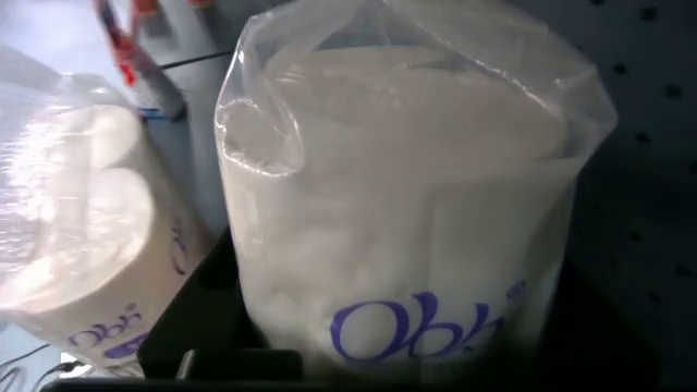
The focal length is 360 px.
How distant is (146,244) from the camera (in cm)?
16.1

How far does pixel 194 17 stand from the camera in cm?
77.8

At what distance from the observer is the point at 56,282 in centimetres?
14.0

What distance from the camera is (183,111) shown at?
512mm

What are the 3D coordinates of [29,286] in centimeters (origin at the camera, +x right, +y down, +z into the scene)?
(-12.2, 3.5, 13.7)

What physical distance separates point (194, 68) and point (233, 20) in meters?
0.209

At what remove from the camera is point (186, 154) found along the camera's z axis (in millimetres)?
437

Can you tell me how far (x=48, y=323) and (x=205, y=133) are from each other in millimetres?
361

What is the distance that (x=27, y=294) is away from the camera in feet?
0.443

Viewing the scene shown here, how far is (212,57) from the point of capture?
0.624 m

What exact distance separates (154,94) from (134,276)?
41.3 cm

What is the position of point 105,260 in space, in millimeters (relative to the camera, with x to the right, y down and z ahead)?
(-102, 27, 150)

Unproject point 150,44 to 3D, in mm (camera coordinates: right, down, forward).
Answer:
(-380, -296, 688)

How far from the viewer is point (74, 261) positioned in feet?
0.482

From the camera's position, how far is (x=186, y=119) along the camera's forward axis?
1.627 ft

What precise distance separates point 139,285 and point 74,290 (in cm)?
2.5

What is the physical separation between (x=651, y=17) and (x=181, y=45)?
71.4cm
